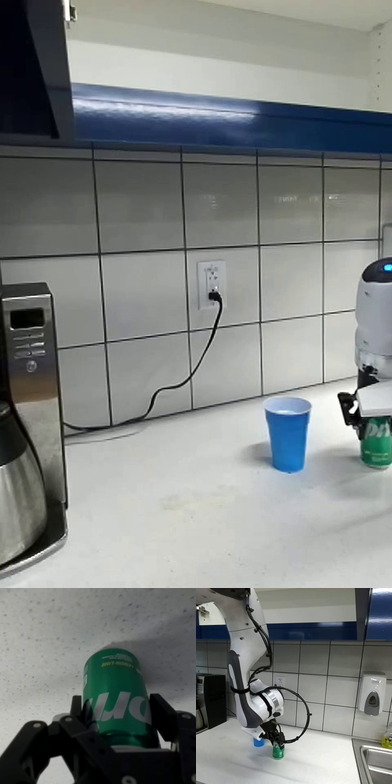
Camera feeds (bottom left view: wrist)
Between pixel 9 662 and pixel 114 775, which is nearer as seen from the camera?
pixel 114 775

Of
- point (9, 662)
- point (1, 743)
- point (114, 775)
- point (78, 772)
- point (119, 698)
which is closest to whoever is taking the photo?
point (114, 775)

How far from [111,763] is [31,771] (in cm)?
4.4

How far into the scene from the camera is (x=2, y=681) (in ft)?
0.717

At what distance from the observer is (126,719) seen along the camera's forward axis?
13.5 centimetres

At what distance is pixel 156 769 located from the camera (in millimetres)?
88

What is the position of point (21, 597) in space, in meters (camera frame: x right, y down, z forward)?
(-0.061, -0.071, 0.156)

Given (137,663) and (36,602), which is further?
(137,663)

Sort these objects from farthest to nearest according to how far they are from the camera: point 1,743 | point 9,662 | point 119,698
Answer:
point 1,743, point 9,662, point 119,698

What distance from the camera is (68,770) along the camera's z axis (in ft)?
1.232

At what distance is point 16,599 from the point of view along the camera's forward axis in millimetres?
157

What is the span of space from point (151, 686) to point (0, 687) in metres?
0.173

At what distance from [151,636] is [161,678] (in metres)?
0.051

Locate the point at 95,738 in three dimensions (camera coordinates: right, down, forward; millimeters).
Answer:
(-2, 26, 97)

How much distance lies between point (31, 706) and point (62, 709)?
0.039 m

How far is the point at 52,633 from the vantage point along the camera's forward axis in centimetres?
17.8

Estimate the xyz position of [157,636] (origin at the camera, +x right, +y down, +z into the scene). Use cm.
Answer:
(5.1, -4.3, 17.8)

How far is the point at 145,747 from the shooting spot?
5.05 inches

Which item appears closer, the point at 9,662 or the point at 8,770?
the point at 8,770

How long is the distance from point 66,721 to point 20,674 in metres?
0.117

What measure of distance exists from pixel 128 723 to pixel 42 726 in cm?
5.6

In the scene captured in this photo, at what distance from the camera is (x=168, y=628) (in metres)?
0.173

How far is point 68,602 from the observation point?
15.9 centimetres
